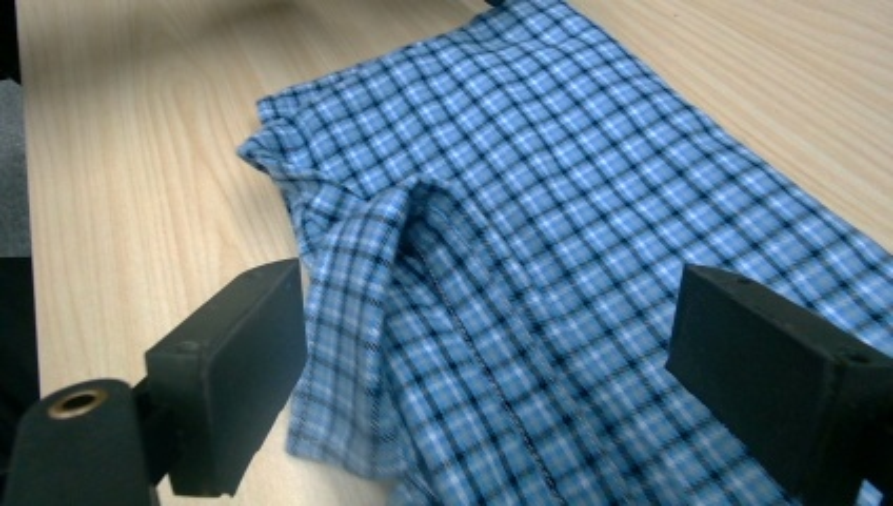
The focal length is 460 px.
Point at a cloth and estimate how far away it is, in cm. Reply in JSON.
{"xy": [510, 184], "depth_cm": 15.7}
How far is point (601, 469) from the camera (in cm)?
11.4
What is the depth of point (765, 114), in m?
0.19
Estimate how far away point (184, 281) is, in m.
0.16
